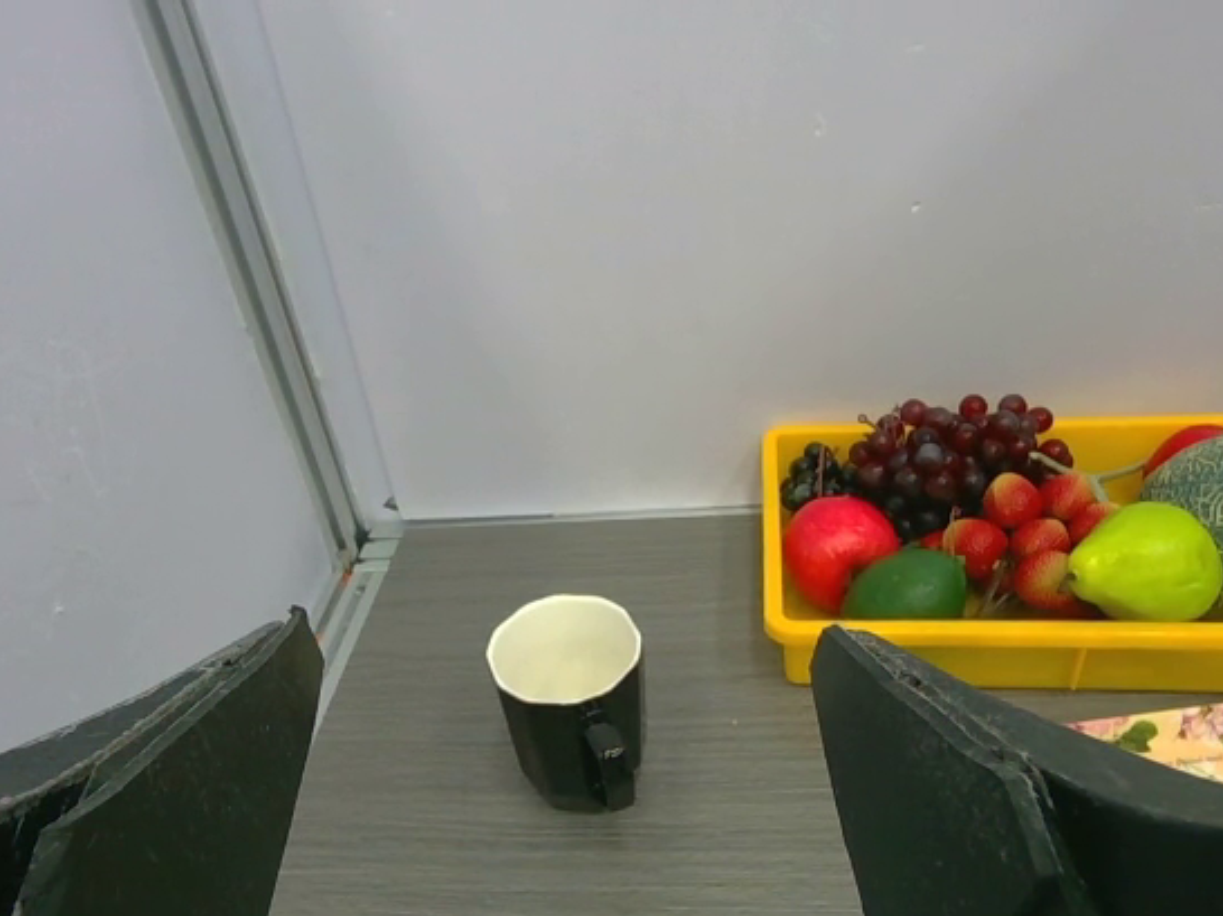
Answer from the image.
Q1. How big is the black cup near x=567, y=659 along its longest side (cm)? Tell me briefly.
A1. The physical length of the black cup near x=567, y=659 comes to roughly 12.2 cm.

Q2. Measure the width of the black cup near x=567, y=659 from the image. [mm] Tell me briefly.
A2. A gripper closing on the black cup near x=567, y=659 needs an opening of about 73 mm.

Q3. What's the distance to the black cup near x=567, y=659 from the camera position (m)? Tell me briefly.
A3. The black cup near x=567, y=659 sits 0.513 m from the camera.

